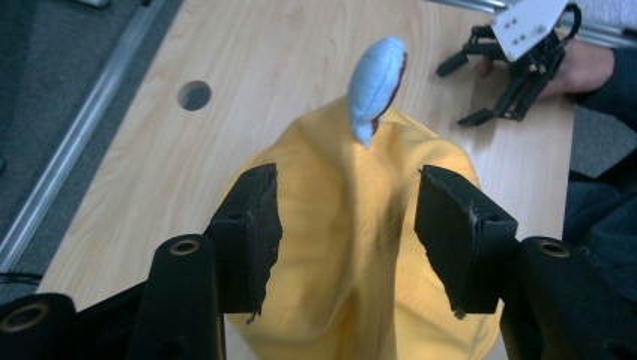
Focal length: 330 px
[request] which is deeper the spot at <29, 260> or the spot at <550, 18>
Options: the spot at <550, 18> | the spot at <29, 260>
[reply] the spot at <29, 260>
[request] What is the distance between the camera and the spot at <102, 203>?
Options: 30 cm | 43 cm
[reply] 43 cm
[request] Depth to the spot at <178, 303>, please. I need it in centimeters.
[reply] 5 cm
